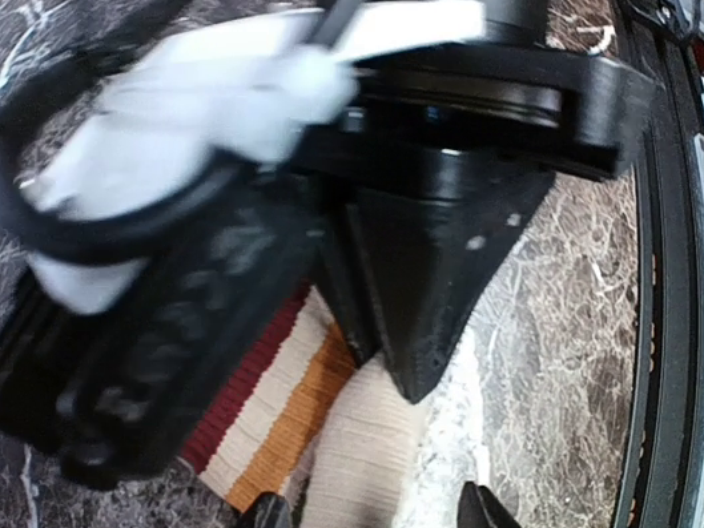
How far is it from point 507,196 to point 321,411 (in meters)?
0.088

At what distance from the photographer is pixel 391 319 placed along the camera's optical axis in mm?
105

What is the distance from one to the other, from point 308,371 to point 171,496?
0.067 metres

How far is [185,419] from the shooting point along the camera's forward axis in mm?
55

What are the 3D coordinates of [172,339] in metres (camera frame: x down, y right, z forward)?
(0.009, -0.021, 0.051)

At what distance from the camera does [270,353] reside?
146 millimetres

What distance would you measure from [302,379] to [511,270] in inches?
3.77

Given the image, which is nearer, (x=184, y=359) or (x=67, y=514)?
(x=184, y=359)

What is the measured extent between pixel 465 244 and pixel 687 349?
181 mm

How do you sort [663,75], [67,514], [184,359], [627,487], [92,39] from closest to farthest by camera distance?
[184,359] < [67,514] < [627,487] < [92,39] < [663,75]

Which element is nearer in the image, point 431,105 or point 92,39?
point 431,105

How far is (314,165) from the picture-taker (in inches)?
3.43

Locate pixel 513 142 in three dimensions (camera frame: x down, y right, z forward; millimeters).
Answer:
(-22, 29, 77)

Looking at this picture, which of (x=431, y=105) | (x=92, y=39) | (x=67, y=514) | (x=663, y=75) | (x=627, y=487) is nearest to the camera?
(x=431, y=105)

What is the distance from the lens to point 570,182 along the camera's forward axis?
200 mm

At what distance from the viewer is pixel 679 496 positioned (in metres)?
0.163

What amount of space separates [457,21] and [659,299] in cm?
19.5

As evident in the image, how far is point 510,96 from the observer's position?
2.50 inches

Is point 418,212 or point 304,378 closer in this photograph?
point 418,212

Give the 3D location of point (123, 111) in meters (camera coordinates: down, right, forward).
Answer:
(-0.022, -0.032, 0.057)

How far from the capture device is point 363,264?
9.7 centimetres

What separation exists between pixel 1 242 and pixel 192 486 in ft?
0.400

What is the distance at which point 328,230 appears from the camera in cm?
10.5
